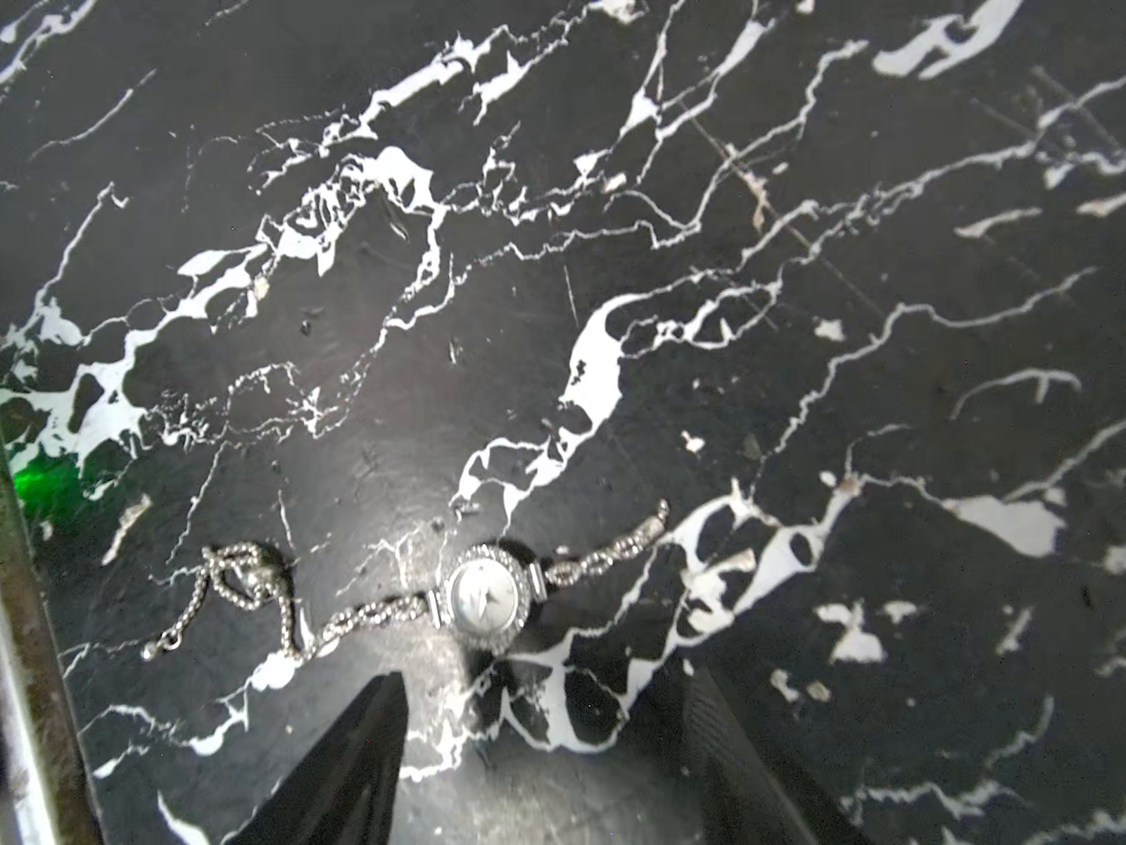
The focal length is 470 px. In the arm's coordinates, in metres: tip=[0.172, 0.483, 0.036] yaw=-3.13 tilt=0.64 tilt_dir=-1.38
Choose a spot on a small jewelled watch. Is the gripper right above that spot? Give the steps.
Small jewelled watch: pixel (481, 603)
Where the gripper would land: (582, 667)
Gap right in the image: about -0.025 m
Gap up in the image: about 0.014 m
Image right, in the arm's axes = (cos(yaw), sin(yaw)) = (cos(-3.13), sin(-3.13)) = (-1.000, -0.012)
Image up, in the arm's axes = (-sin(yaw), cos(yaw)) = (0.012, -1.000)
Move = gap right * image right + gap up * image up = -0.025 * (-1.000, -0.012) + 0.014 * (0.012, -1.000) = (0.025, -0.014) m
Goal = tip + move = (0.172, 0.483) + (0.025, -0.014) = (0.197, 0.469) m
Length of the move = sqrt(0.025^2 + (-0.014)^2) = 0.029 m
Lined up (within 0.02 m)? 0.029 >= 0.02, so no
